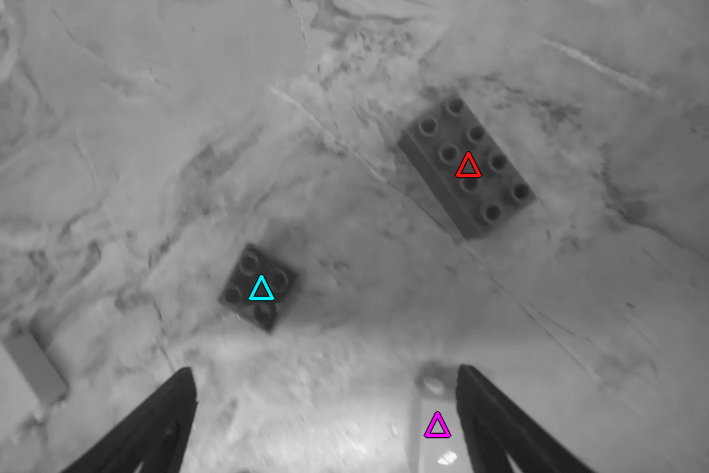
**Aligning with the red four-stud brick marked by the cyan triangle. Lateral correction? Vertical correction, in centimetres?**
Left by 3.3 centimetres, up by 0.2 centimetres.

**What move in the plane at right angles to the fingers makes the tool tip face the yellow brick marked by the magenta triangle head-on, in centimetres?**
Right by 4.9 centimetres, down by 4.5 centimetres.

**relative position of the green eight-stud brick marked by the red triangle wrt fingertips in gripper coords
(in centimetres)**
Right by 6.7 centimetres, up by 5.2 centimetres, forward by 7.1 centimetres.

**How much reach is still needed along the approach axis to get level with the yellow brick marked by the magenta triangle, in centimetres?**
Approx. 1.3 centimetres.

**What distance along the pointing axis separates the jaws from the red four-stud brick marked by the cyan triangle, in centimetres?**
Approx. 4.5 centimetres.

